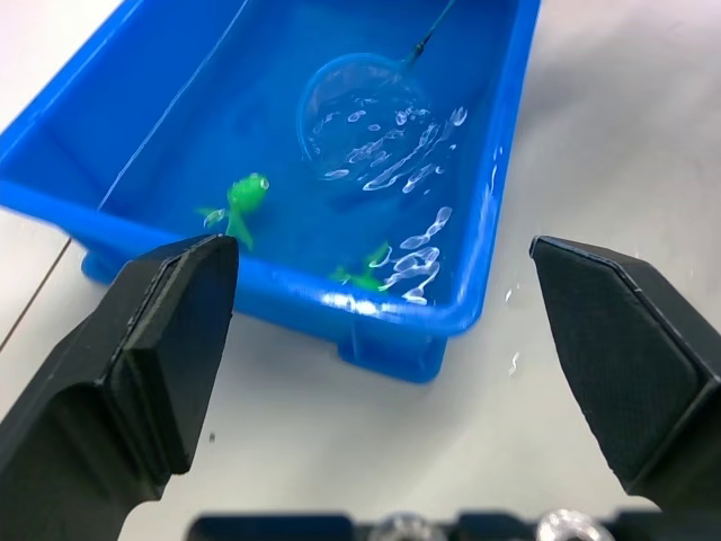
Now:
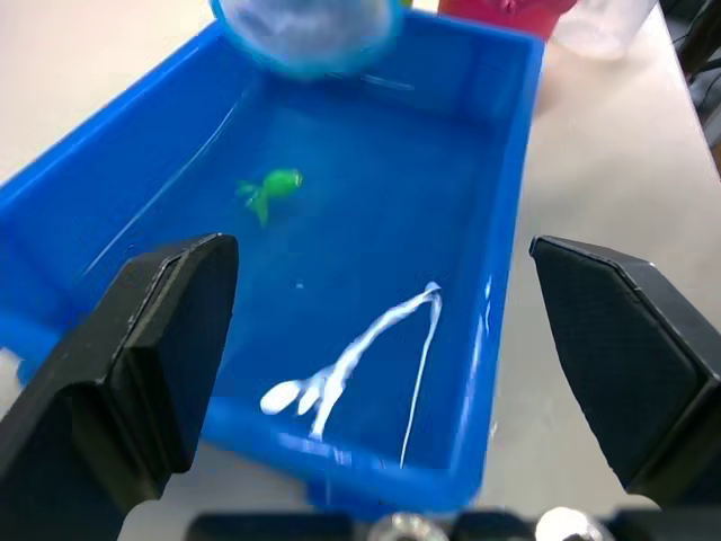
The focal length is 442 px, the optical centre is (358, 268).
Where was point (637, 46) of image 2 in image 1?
out of view
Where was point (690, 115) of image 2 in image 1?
out of view
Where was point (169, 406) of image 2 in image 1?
on the gripper
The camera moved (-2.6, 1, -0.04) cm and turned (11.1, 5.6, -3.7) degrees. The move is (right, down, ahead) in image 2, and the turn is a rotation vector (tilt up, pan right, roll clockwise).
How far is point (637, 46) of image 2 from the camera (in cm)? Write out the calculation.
Match in image 1: out of view, so can't triangulate
Estimated depth: about 45.1 cm
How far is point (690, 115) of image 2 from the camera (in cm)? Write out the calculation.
Match in image 1: out of view, so can't triangulate
Estimated depth: about 38.6 cm
